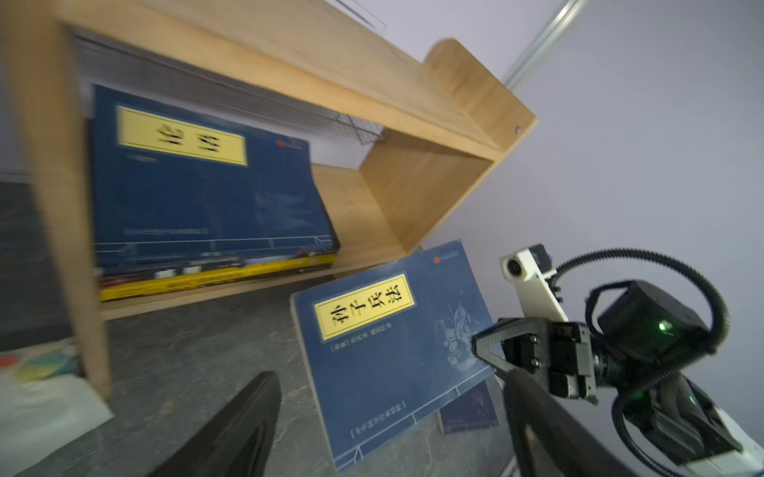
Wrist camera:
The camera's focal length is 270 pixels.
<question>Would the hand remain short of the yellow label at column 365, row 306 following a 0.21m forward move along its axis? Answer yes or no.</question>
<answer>no</answer>
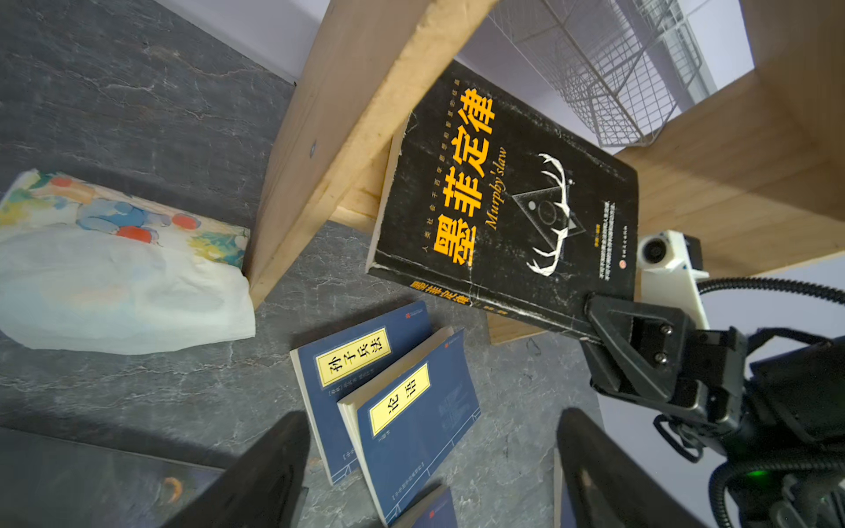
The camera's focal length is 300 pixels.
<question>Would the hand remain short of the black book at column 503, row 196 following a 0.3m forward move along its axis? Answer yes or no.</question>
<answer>no</answer>
